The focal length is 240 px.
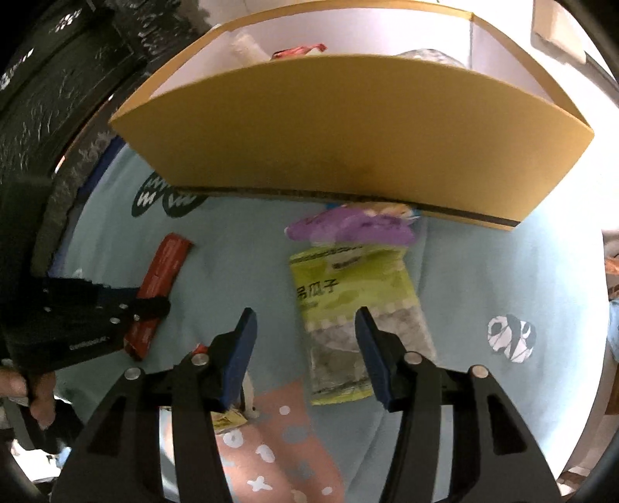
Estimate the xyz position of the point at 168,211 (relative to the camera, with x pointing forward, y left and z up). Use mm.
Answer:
(217, 145, 43)

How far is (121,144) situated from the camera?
0.277 m

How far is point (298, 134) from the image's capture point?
0.119 meters

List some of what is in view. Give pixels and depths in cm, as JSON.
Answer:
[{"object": "yellow box", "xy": [348, 128], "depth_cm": 10.7}, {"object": "green seed packet", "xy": [348, 302], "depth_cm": 13.4}, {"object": "purple snack bag", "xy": [352, 226], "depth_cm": 13.1}, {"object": "yellow wrapper", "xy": [228, 418], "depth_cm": 10.5}]

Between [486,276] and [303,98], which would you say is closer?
[303,98]

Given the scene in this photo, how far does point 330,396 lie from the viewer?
11.5 centimetres

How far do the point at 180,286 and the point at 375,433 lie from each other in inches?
7.17

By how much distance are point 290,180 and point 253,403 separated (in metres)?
0.155

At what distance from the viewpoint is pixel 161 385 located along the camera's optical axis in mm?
64

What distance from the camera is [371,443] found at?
4.16 inches

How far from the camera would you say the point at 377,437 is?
107 millimetres

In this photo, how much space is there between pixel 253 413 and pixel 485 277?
17.9cm

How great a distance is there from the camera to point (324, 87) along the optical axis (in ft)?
0.285

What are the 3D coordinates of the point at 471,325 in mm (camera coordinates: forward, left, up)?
(120, -105, -46)

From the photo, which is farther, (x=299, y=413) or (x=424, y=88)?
(x=299, y=413)

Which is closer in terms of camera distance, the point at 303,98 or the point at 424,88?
the point at 424,88

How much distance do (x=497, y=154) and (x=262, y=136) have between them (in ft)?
0.438

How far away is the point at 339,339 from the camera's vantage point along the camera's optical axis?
12.7 cm
